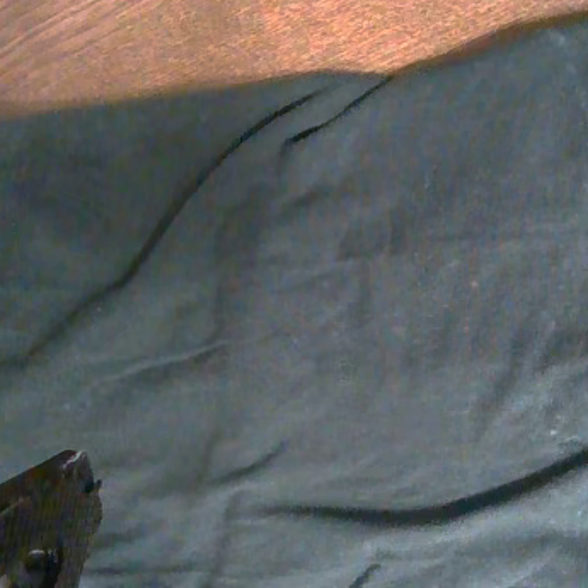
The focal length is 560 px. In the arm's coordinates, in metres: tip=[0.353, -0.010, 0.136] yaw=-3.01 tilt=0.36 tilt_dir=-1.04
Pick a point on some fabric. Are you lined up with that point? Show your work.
Fabric: pixel (365, 297)
Where the gripper would land: (405, 328)
Error right in the picture ≈ -0.018 m
Error up in the picture ≈ 0.012 m
Picture right, in the arm's axes = (cos(yaw), sin(yaw)) = (cos(-3.01), sin(-3.01)) = (-0.991, -0.131)
Picture up, in the arm's axes = (-sin(yaw), cos(yaw)) = (0.131, -0.991)
Move = error right × picture right + error up × picture up = -0.018 × (-0.991, -0.131) + 0.012 × (0.131, -0.991) = (0.019, -0.010) m
New position = tip + move = (0.353, -0.010) + (0.019, -0.010) = (0.372, -0.020) m
Length of the move = √(0.019² + (-0.010)²) = 0.021 m
Lined up (within 0.02 m)? 0.021 ≥ 0.02, so no
